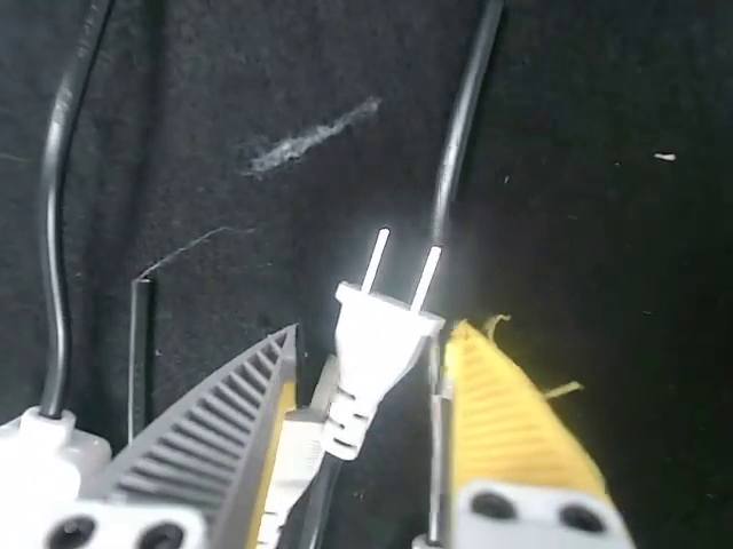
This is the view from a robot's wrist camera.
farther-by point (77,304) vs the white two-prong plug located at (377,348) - 2.4 cm
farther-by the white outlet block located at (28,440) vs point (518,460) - 4.1 cm
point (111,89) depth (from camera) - 12.4 cm
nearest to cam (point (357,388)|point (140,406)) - Point (357,388)
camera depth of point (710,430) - 12.3 cm
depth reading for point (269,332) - 13.1 cm
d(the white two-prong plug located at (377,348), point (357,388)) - 1.0 cm
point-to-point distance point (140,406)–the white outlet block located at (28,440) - 2.6 cm
